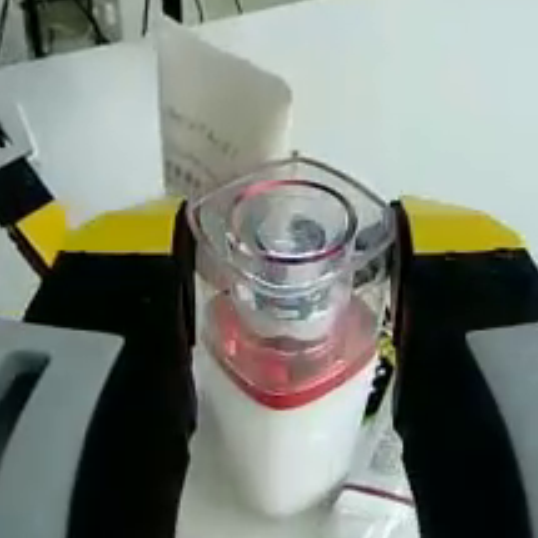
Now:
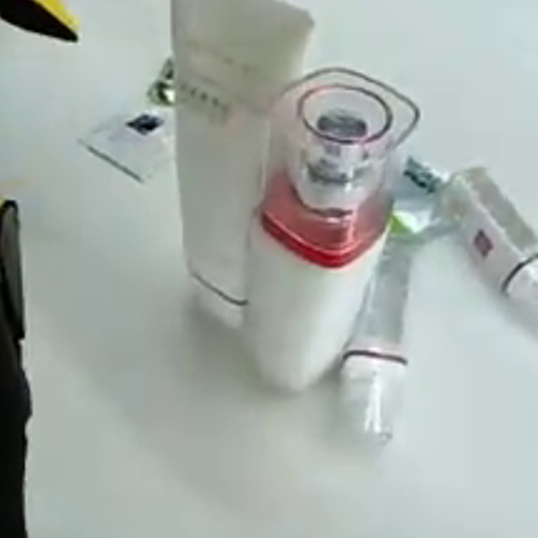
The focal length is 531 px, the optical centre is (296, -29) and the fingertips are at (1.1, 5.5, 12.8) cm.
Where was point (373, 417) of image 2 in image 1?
out of view
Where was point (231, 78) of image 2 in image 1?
[211, 155]
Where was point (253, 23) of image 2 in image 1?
[238, 98]
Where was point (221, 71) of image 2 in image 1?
[203, 147]
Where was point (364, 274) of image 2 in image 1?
[351, 402]
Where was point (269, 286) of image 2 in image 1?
[234, 418]
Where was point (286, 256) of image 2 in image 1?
[239, 394]
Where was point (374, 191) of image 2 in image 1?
[343, 312]
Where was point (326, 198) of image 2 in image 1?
[280, 326]
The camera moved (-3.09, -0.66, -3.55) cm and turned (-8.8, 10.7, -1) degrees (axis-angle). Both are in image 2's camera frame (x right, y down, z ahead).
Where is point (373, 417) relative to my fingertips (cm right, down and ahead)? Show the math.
Same point in image 1: out of view, so can't triangulate
Estimated depth: about 18.0 cm
Right of the camera: about 3.6 cm
Down from the camera: about 20.8 cm
Offset = (right, down, depth) - fingertips = (3.6, 20.8, 18.0) - (1.1, 5.5, 12.8) = (2.5, 15.3, 5.2) cm
Between the fingers? no
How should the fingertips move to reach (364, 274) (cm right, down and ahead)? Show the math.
Same point in image 1: (351, 402)
Lens distortion: large, but it mostly cancels out here
Corrected for the turn = (351, 402) rotated by (8.8, -10.7, 1) degrees = (245, 281)
Parallax in x = 245 - 364 = -119 px
Pixels from centre = 245 - 296 = -51 px
Depth = (focal length * move right - pixels from centre * move ahead) / parallax = (531 * (-3.09) - (-51) * (-3.55)) / (-119) = (-1640.79 - 181.05) / (-119) = -1821.84 / (-119) = 15.3 cm
Right of the camera: about 2.2 cm
Down from the camera: about 10.0 cm
Offset = (right, down, depth) - fingertips = (2.2, 10.0, 15.3) - (1.1, 5.5, 12.8) = (1.1, 4.5, 2.5) cm
Between the fingers? no
